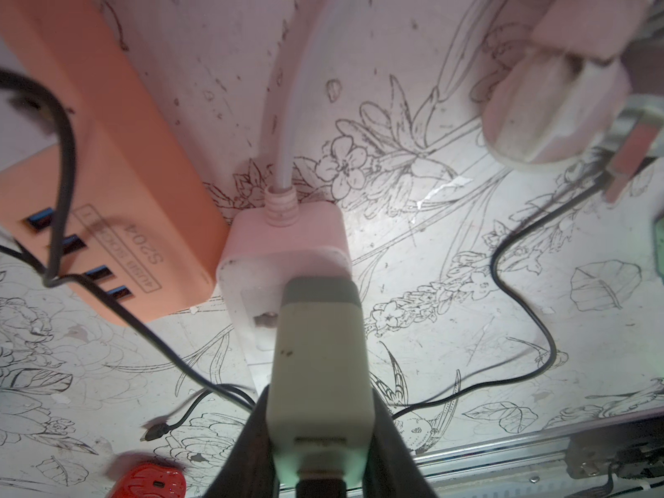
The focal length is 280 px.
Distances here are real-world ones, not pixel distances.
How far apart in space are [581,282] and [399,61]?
14.8 centimetres

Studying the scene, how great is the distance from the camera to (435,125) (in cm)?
10.5

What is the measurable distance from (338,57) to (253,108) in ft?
0.108

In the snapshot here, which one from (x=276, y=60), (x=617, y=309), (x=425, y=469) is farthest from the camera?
(x=425, y=469)

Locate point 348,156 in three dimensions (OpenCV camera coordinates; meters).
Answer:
(0.006, -0.034, 0.109)

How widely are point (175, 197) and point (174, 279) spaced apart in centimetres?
2.7

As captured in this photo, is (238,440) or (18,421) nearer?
(238,440)

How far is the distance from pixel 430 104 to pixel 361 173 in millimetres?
33

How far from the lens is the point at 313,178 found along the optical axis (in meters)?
0.113

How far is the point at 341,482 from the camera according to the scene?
0.242 ft

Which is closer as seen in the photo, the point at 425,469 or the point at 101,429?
the point at 101,429

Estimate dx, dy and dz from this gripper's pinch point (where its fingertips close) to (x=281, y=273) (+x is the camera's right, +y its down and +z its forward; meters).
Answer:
(-0.015, -0.041, 0.002)

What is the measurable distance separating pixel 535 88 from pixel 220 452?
295 mm

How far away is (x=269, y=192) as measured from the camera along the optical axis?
0.100 m

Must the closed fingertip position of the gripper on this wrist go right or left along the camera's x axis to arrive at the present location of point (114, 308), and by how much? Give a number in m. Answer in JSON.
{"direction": "left", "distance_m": 0.076}

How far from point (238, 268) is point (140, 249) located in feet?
0.103

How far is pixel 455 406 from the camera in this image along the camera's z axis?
0.712ft

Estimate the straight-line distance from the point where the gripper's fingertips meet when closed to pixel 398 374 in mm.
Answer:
110

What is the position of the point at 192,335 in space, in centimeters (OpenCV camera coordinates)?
(-8.0, 4.6, 15.7)

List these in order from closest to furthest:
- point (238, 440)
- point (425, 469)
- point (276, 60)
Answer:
point (238, 440) < point (276, 60) < point (425, 469)

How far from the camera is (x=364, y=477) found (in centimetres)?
7.7

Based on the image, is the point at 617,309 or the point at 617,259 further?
the point at 617,309

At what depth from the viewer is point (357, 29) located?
0.088 metres

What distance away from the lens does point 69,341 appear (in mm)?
153

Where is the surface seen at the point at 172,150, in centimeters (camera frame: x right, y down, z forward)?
(-5.6, -3.3, 9.6)

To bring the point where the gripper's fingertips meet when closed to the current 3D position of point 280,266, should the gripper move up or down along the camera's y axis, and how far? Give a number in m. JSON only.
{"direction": "up", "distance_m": 0.043}

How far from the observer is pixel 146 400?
188mm
